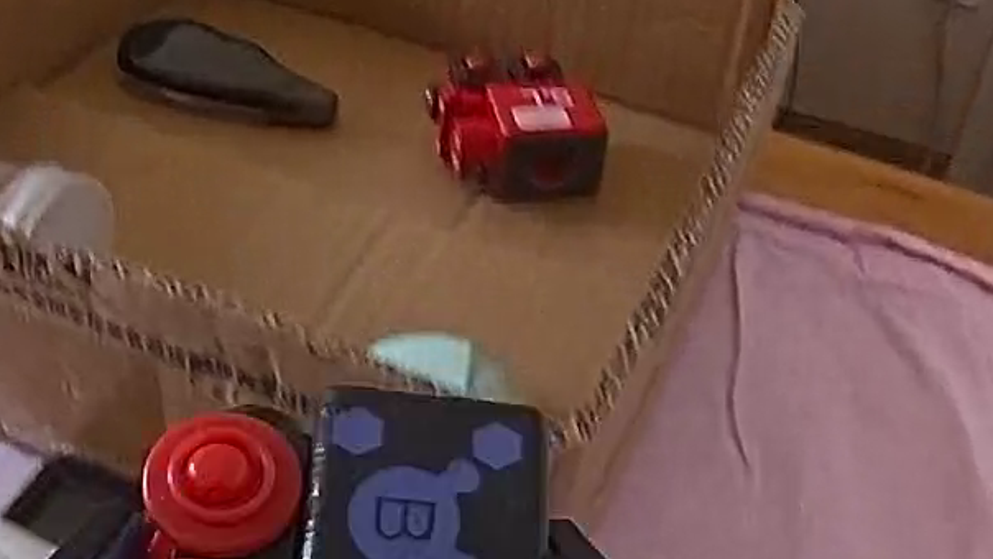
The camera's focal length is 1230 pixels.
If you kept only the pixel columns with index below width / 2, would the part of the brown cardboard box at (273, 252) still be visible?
yes
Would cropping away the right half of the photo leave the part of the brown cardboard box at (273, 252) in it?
yes
